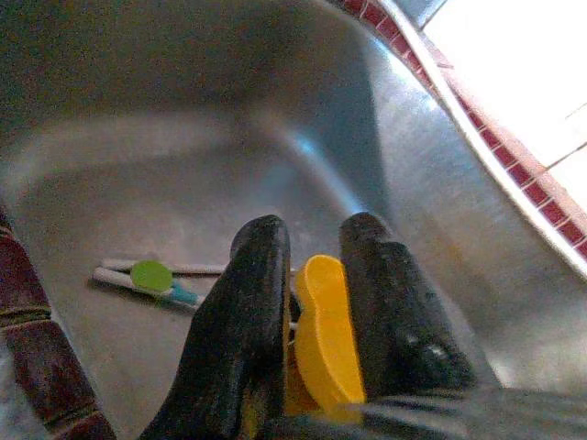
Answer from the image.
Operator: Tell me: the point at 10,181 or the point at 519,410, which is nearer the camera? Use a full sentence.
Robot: Out of the point at 10,181 and the point at 519,410, closest to the camera is the point at 519,410.
